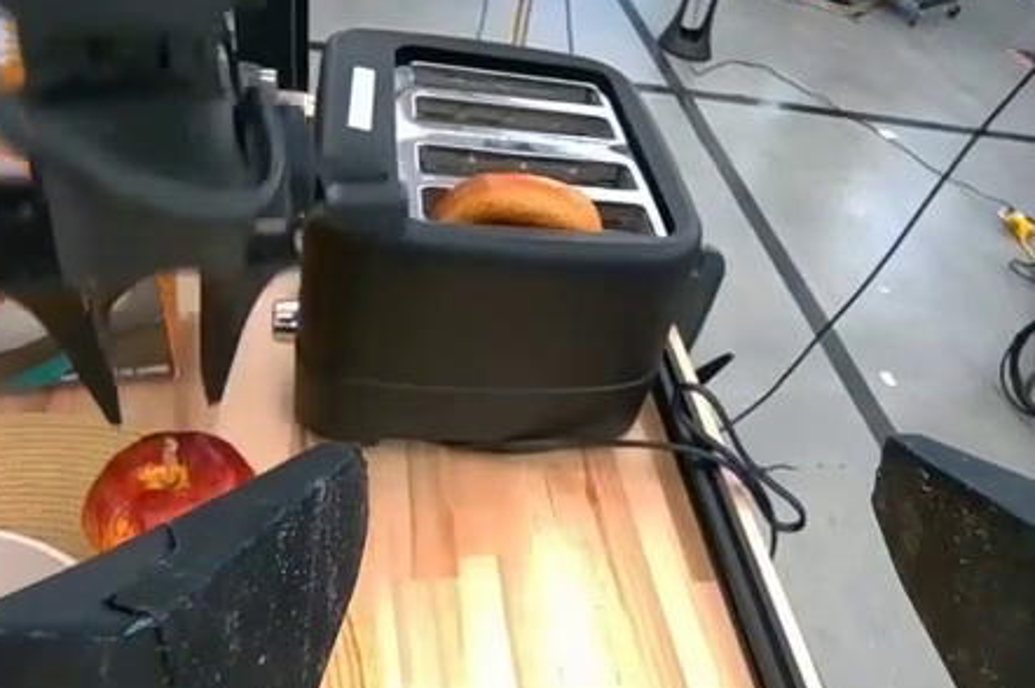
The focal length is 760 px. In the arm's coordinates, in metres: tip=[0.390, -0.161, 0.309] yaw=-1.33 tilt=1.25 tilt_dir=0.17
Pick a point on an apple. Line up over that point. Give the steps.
Apple: pixel (169, 487)
Where the gripper would land: below the image
Offset right in the image ≈ -0.137 m
Offset up in the image ≈ 0.139 m
Image right, in the arm's axes = (cos(yaw), sin(yaw)) = (cos(-1.33), sin(-1.33)) = (0.238, -0.971)
Image up, in the arm's axes = (-sin(yaw), cos(yaw)) = (0.971, 0.238)
Move = offset right × image right + offset up × image up = -0.137 × (0.238, -0.971) + 0.139 × (0.971, 0.238) = (0.102, 0.166) m
Goal = tip + move = (0.390, -0.161) + (0.102, 0.166) = (0.492, 0.005) m
Length of the move = √(0.102² + 0.166²) = 0.195 m
Lined up to begin with (within 0.02 m)? 0.195 ≥ 0.02, so no
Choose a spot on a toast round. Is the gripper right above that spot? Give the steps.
Toast round: pixel (516, 202)
Where the gripper would land: below the image
Offset right in the image ≈ -0.006 m
Offset up in the image ≈ 0.287 m
Image right, in the arm's axes = (cos(yaw), sin(yaw)) = (cos(-1.33), sin(-1.33)) = (0.238, -0.971)
Image up, in the arm's axes = (-sin(yaw), cos(yaw)) = (0.971, 0.238)
Move = offset right × image right + offset up × image up = -0.006 × (0.238, -0.971) + 0.287 × (0.971, 0.238) = (0.277, 0.074) m
Goal = tip + move = (0.390, -0.161) + (0.277, 0.074) = (0.667, -0.087) m
Length of the move = √(0.277² + 0.074²) = 0.287 m
Lined up (within 0.02 m)? 0.287 ≥ 0.02, so no
